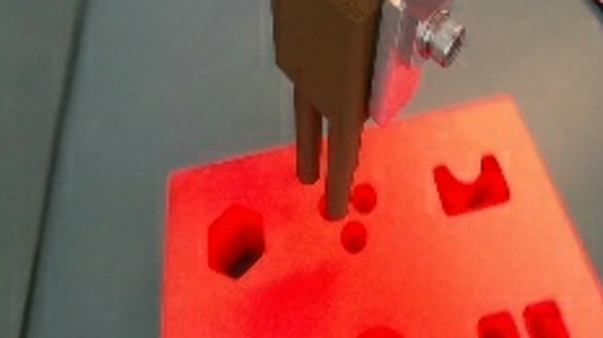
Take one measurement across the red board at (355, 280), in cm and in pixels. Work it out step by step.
Physical size ~ 23.3 cm
Opposite edges: (165, 280), (596, 280)
Size in pixels = 596 - 165 = 431 px
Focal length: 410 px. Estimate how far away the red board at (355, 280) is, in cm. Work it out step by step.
Depth = focal length * physical size / size in pixels = 410 * 23.3 / 431 = 22.2 cm
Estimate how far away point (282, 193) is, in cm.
24.8
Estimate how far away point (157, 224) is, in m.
0.299
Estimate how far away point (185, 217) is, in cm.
24.4
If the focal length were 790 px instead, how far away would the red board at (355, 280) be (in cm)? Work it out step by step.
Depth = focal length * physical size / size in pixels = 790 * 23.3 / 431 = 42.7 cm
